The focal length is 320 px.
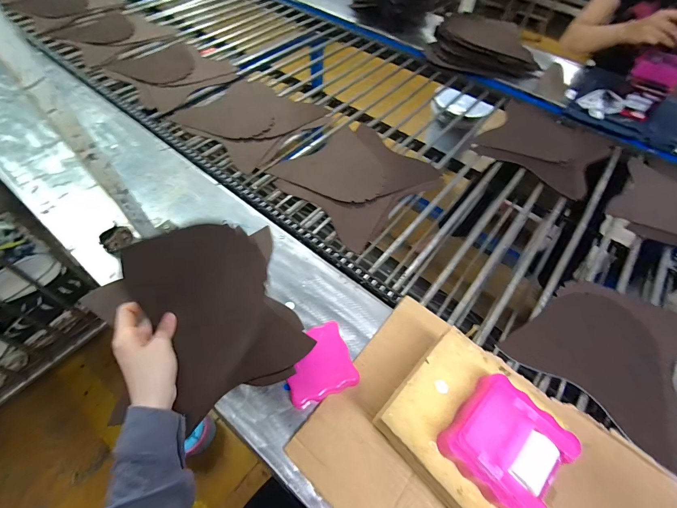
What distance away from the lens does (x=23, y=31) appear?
1032mm

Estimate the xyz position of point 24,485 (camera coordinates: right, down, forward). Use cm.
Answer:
(-93.0, 68.3, 94.0)

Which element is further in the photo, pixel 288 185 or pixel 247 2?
pixel 247 2

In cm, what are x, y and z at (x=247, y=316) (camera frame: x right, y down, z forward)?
(-15.1, 10.3, 52.4)

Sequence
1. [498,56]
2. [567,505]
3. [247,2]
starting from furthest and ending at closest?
[247,2]
[498,56]
[567,505]

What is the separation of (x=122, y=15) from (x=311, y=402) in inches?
55.97

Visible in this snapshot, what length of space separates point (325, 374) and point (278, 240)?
266 mm

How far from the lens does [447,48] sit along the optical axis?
105.0 cm

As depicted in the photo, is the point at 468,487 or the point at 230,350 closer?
the point at 468,487

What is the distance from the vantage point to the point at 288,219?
67.8cm

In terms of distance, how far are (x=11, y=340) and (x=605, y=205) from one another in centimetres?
153.7

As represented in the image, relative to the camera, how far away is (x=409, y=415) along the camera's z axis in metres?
0.371

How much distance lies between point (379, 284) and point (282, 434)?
0.970 feet

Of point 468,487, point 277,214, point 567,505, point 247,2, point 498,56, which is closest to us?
point 468,487

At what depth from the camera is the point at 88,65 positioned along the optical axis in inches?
37.21

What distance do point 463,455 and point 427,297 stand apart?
0.304 metres

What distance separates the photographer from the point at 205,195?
27.20 inches

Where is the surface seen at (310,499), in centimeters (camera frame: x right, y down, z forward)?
(-3.6, 31.5, 40.9)

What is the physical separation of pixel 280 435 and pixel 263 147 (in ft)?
2.082

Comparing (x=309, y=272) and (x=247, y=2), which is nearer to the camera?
(x=309, y=272)

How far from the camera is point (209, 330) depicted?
478 mm

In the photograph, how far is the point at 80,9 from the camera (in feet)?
3.699

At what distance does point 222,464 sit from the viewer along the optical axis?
1.020 metres
